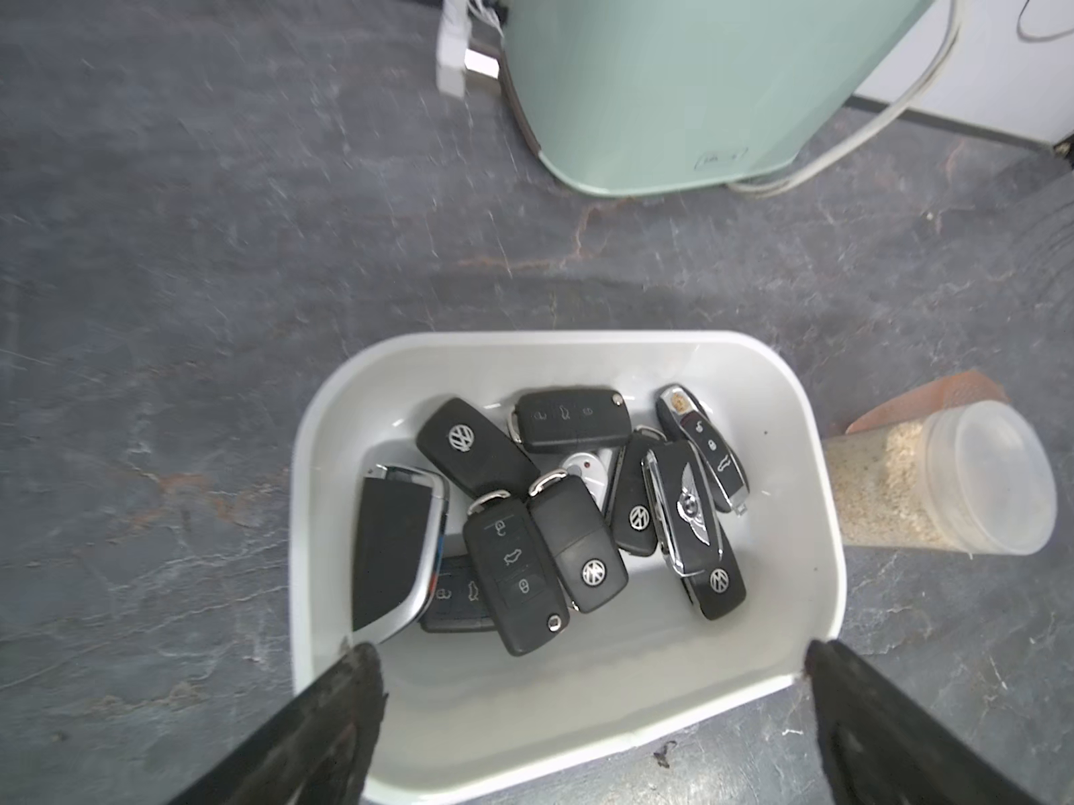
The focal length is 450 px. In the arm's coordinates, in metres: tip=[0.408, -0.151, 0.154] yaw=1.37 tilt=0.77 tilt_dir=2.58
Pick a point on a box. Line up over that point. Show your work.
Box: at (569, 339)
Where the gripper would land: (502, 583)
Offset right in the image ≈ 0.019 m
Offset up in the image ≈ 0.105 m
Image right, in the arm's axes = (cos(yaw), sin(yaw)) = (cos(1.37), sin(1.37)) = (0.199, 0.980)
Image up, in the arm's axes = (-sin(yaw), cos(yaw)) = (-0.980, 0.199)
Move = offset right × image right + offset up × image up = 0.019 × (0.199, 0.980) + 0.105 × (-0.980, 0.199) = (-0.099, 0.040) m
Goal = tip + move = (0.408, -0.151) + (-0.099, 0.040) = (0.309, -0.111) m
Distance to move = √((-0.099)² + 0.040²) = 0.107 m
Lined up before the move (within 0.02 m)? 0.107 ≥ 0.02, so no
